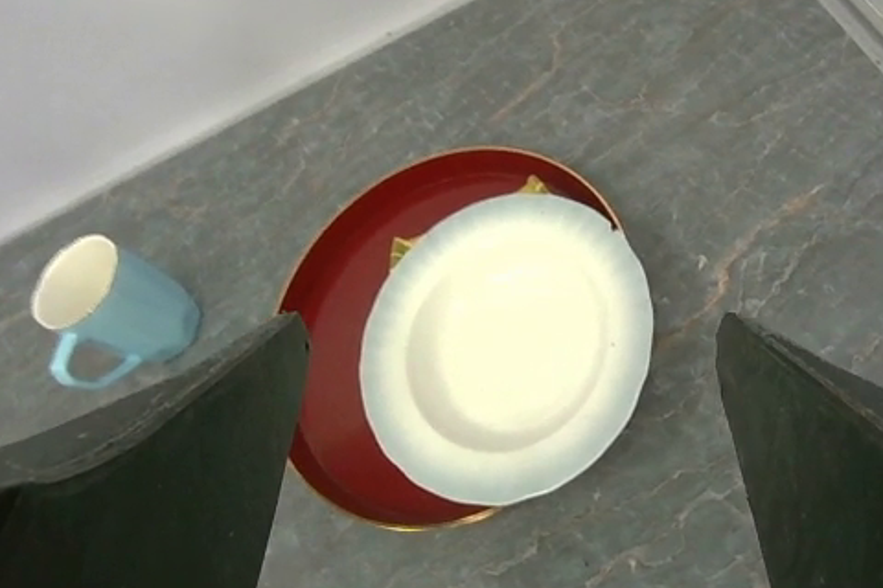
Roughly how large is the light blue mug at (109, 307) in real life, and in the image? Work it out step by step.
Real size: about 11.6 cm
Edges: (79, 238), (136, 366)
Size in the image = sqrt((136 - 79)^2 + (366 - 238)^2) = 140 px
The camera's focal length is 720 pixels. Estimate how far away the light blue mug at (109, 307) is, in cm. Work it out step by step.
Depth = focal length * real size / size in the image = 720 * 11.6 / 140 = 59.7 cm
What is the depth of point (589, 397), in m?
0.442
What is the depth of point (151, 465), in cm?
8.7
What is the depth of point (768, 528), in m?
0.119
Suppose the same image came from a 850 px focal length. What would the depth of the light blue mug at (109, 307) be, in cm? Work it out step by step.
Depth = focal length * real size / size in the image = 850 * 11.6 / 140 = 70.4 cm
